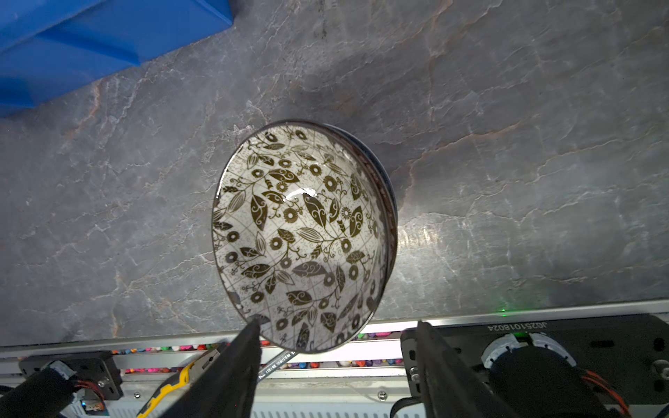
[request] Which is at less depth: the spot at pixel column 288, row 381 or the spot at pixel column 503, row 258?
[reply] The spot at pixel column 503, row 258.
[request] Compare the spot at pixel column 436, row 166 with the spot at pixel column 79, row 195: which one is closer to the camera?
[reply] The spot at pixel column 436, row 166.
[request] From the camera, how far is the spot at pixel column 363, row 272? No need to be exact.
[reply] ~14 cm.
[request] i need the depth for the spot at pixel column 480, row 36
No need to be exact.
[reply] ~16 cm.
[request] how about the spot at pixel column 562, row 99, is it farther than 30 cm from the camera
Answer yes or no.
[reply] No.
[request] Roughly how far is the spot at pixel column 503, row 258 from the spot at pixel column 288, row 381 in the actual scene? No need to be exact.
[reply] ~26 cm.
